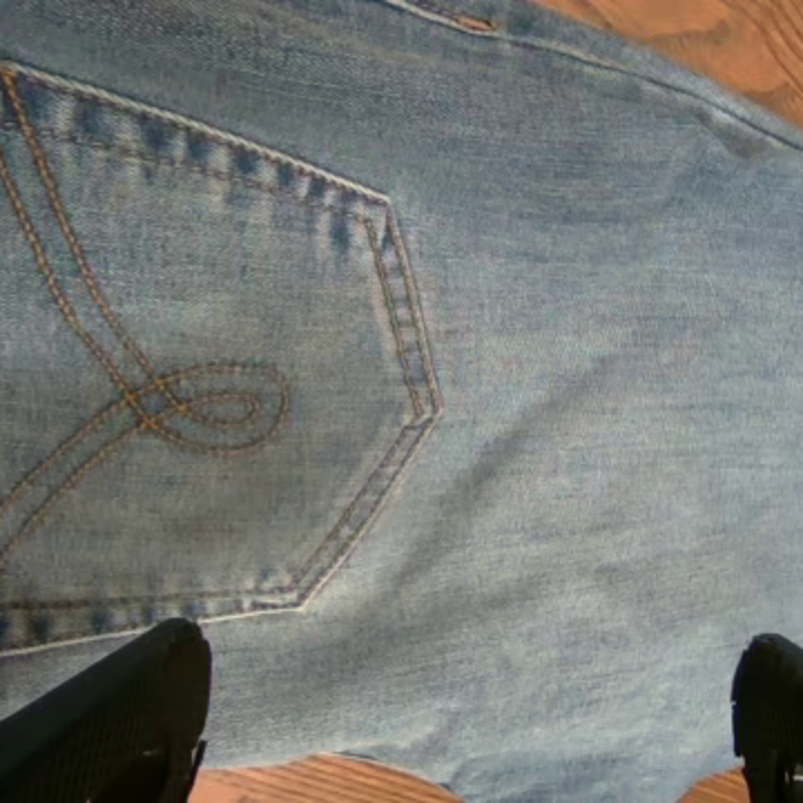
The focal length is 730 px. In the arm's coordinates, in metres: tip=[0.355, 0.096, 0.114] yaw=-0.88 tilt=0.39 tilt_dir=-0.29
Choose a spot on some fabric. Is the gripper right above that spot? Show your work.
Fabric: at (344, 331)
Going straight down, the gripper lands at: (333, 423)
Error right in the image ≈ 0.004 m
Error up in the image ≈ 0.027 m
Image right, in the arm's axes = (cos(yaw), sin(yaw)) = (cos(-0.88), sin(-0.88)) = (0.637, -0.771)
Image up, in the arm's axes = (-sin(yaw), cos(yaw)) = (0.771, 0.637)
Move = error right * image right + error up * image up = 0.004 * (0.637, -0.771) + 0.027 * (0.771, 0.637) = (0.023, 0.014) m
Goal = tip + move = (0.355, 0.096) + (0.023, 0.014) = (0.378, 0.110) m
Distance to move = sqrt(0.023^2 + 0.014^2) = 0.027 m
Lined up (within 0.02 m)? 0.027 >= 0.02, so no
